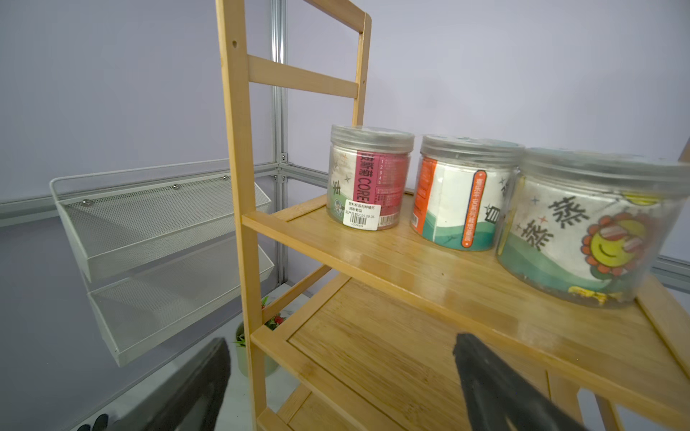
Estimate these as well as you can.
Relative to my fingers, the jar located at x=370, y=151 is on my right.
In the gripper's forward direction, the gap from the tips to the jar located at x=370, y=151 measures 14.7 centimetres.
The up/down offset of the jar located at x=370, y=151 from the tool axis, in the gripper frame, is 3.6 centimetres up.
